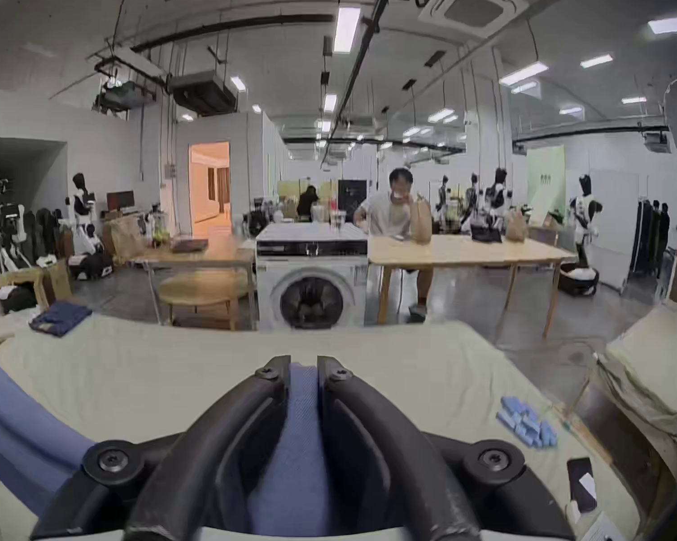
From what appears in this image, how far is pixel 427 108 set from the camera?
6.286 m

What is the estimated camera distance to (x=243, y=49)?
3963mm

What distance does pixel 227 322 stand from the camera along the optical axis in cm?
196.8

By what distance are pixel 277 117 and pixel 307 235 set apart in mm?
6996

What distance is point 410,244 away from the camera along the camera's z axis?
1.700m

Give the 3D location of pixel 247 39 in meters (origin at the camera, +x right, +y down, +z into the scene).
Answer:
(-1.758, -4.930, 3.673)

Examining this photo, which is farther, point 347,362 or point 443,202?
point 443,202

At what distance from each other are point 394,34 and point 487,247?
5.547m

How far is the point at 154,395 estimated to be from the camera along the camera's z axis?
1.695 ft

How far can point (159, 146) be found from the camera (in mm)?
4343

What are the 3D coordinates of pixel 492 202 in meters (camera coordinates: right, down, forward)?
(2.506, -1.014, 3.571)

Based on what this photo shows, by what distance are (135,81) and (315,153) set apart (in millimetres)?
5231

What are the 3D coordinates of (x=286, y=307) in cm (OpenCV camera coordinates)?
(-28.1, 20.4, 136.9)

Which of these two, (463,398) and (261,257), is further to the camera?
(261,257)

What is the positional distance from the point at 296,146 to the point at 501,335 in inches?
277.43

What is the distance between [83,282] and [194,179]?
3.924 meters

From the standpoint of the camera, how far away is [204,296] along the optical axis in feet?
4.856

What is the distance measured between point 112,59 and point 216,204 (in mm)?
4283

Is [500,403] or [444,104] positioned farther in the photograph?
[444,104]

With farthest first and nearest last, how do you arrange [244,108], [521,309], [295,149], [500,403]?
1. [295,149]
2. [244,108]
3. [521,309]
4. [500,403]

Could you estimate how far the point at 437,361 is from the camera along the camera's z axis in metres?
0.772

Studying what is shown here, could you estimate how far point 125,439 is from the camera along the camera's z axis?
355mm

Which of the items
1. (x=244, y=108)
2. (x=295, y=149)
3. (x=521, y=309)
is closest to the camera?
(x=521, y=309)
